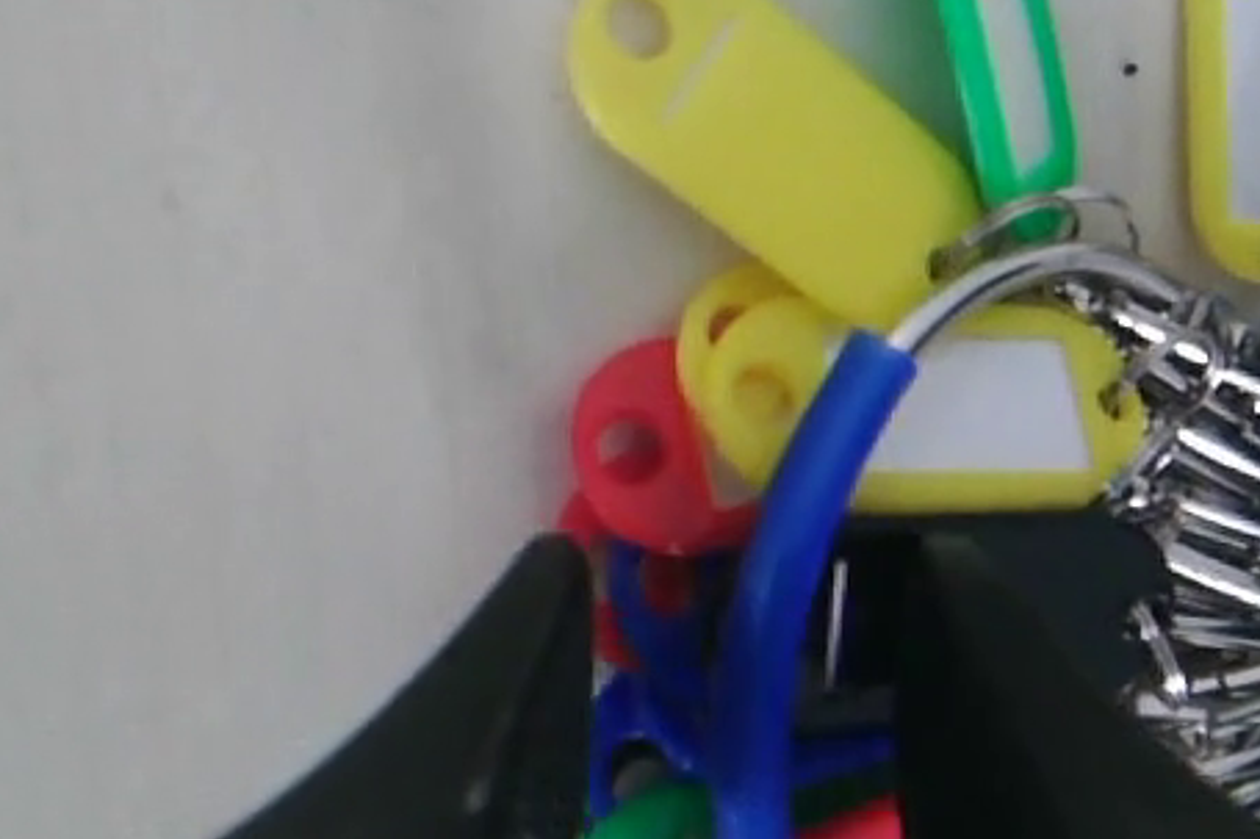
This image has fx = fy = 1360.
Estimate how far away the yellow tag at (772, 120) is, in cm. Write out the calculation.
Physical span: about 2.1 cm
Opposite edges: (699, 212), (829, 50)
Span in the image = sqrt((829 - 699)^2 + (212 - 50)^2) = 208 px
Depth = focal length * physical span / span in the image = 1360 * 2.1 / 208 = 13.7 cm
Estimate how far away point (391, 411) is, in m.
0.128
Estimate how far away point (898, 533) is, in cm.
12.9
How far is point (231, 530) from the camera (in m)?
0.123
